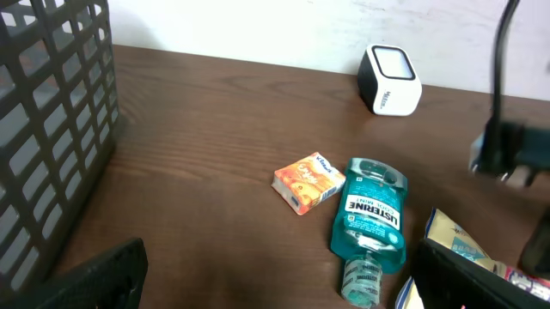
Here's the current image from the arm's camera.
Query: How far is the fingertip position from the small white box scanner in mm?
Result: 448 millimeters
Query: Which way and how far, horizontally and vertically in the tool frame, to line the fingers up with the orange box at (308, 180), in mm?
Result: right 35 millimeters, down 92 millimeters
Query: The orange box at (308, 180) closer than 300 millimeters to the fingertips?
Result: yes
